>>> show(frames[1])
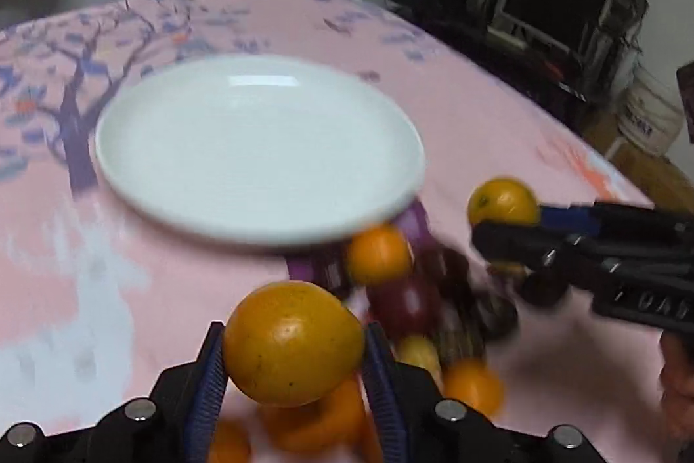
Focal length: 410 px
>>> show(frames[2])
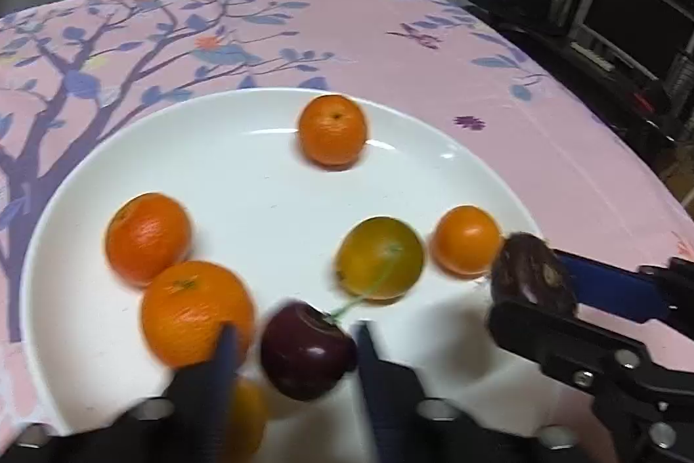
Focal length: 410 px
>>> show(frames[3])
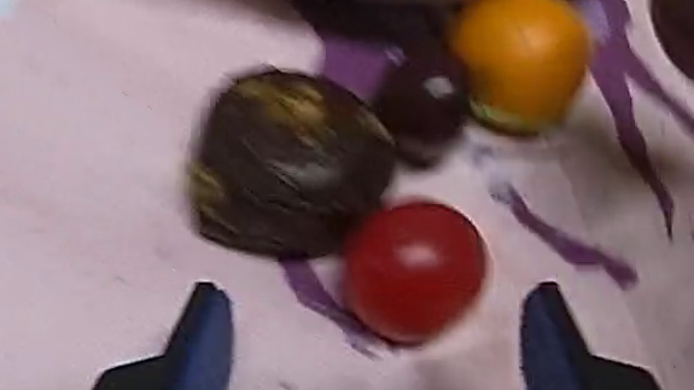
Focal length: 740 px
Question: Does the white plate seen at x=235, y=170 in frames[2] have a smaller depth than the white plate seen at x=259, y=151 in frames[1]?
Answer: Yes.

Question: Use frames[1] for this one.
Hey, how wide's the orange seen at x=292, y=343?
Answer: 1.5 inches.

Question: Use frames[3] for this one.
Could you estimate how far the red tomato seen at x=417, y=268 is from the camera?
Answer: 5.5 inches.

